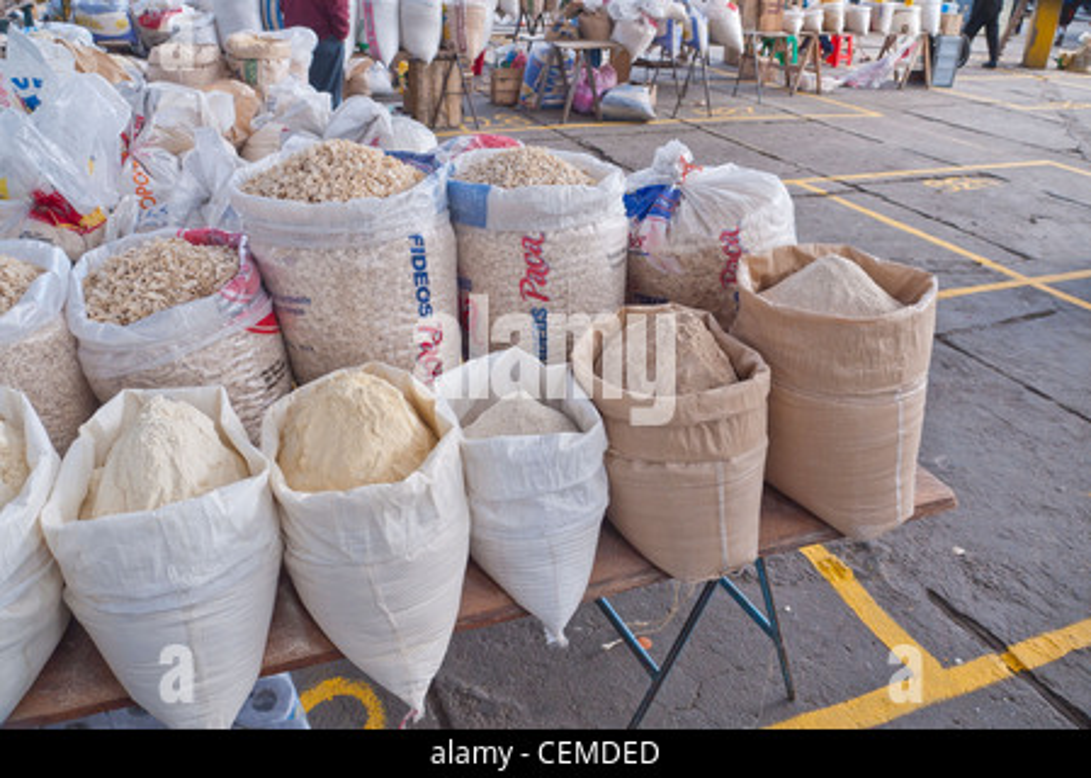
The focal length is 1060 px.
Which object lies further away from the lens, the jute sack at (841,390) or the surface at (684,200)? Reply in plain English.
The surface at (684,200), by depth.

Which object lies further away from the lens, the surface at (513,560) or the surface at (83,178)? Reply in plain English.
The surface at (83,178), by depth.

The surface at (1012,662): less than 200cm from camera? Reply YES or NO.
NO

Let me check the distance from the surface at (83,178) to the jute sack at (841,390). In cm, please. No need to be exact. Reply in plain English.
The distance is about 173cm.

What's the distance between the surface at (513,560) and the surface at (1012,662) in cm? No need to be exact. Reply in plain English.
It's about 152cm.

